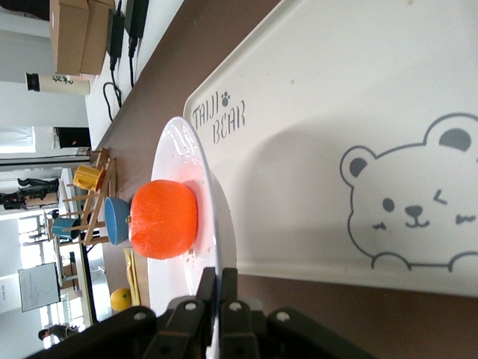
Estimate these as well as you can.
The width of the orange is 5.7 cm.
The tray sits 24.5 cm from the camera.
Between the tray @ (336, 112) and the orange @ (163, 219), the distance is 16.8 cm.
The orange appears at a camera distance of 22.8 cm.
